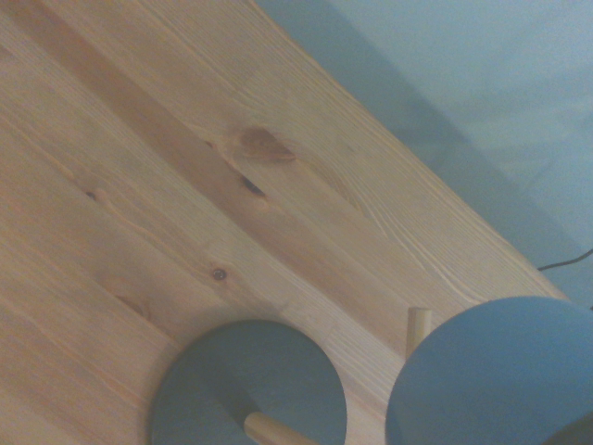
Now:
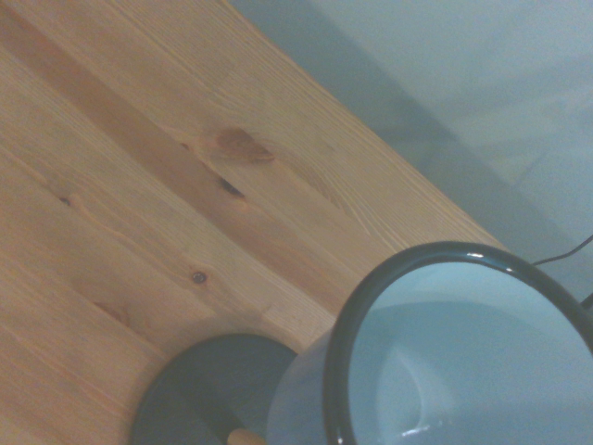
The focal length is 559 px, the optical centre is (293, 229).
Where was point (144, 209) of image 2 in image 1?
[167, 205]
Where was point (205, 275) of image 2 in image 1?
[225, 272]
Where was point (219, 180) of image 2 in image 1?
[240, 178]
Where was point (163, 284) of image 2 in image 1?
[184, 279]
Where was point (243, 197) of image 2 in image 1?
[264, 196]
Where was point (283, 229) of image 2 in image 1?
[301, 229]
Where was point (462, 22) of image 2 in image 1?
[481, 26]
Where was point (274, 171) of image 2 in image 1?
[295, 171]
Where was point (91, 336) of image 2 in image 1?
[113, 328]
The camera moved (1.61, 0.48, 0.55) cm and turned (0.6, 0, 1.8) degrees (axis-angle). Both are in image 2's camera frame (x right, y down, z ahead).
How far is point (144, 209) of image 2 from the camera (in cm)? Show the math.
Match in image 1: (167, 205)
Lens distortion: small
With the camera's turn undone = (167, 205) rotated by (-0.6, 0, -1.8) degrees = (166, 215)
Parallax in x = 166 - 144 = 22 px
Pixels from centre = 166 - 293 = -127 px
Depth = (focal length * move right - pixels from centre * move ahead) / parallax = (559 * 1.61 - (-127) * 0.55) / 22 = (899.99 - (-69.85)) / 22 = 969.84 / 22 = 44.1 cm
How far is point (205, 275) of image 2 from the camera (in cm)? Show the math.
Match in image 1: (225, 272)
Lens distortion: small
With the camera's turn undone = (225, 272) rotated by (-0.6, 0, -1.8) degrees = (226, 280)
Parallax in x = 226 - 205 = 21 px
Pixels from centre = 226 - 293 = -67 px
Depth = (focal length * move right - pixels from centre * move ahead) / parallax = (559 * 1.61 - (-67) * 0.55) / 21 = (899.99 - (-36.85)) / 21 = 936.84 / 21 = 44.6 cm
